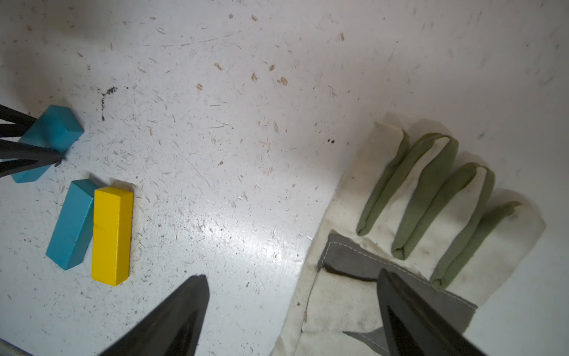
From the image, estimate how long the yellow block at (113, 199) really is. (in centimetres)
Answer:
9
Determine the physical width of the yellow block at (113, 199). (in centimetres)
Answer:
4
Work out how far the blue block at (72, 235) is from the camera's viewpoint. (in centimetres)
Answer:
20
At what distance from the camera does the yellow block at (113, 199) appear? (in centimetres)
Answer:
19
